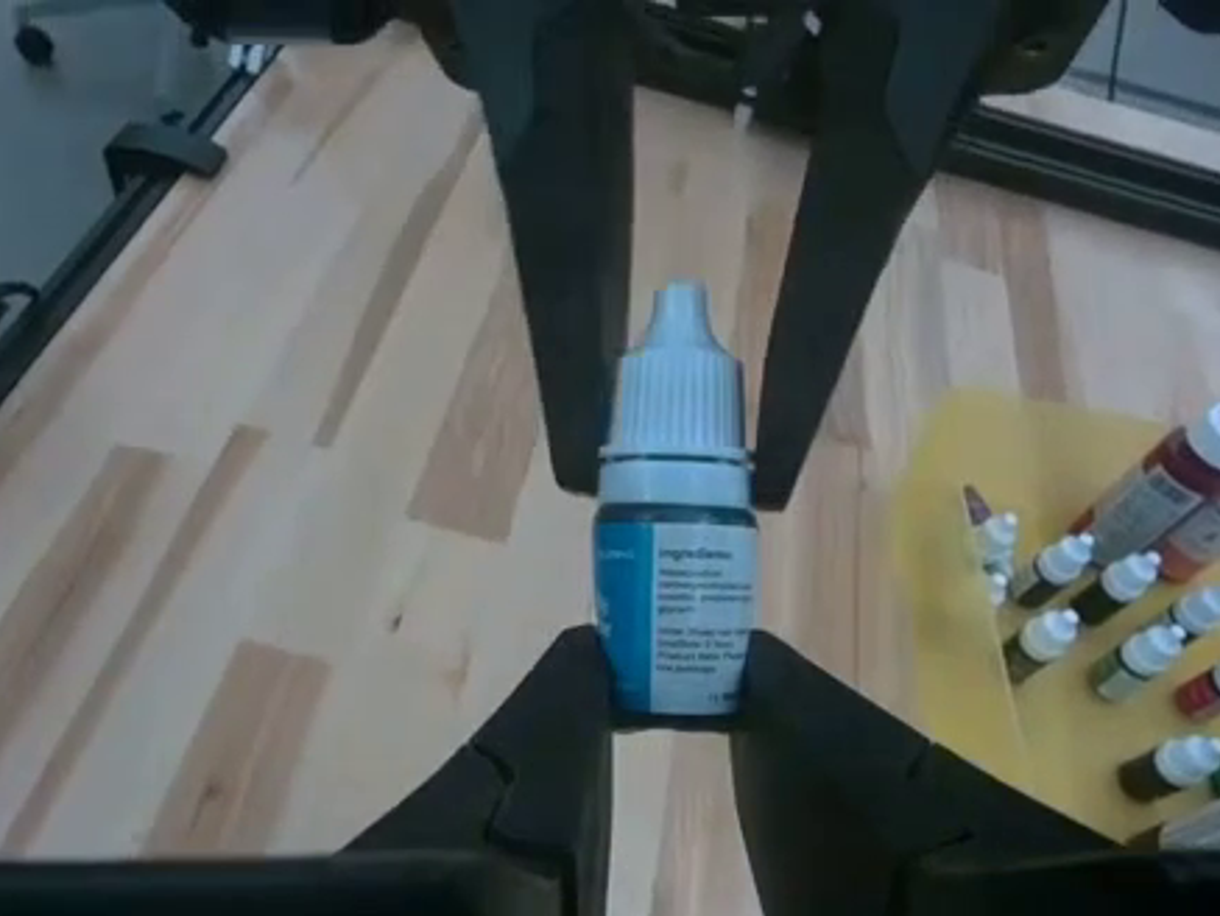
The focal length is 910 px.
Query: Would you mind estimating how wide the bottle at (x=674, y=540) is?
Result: About 17 mm
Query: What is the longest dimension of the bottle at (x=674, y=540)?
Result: About 50 mm
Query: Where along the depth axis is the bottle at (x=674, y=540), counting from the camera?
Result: About 97 mm
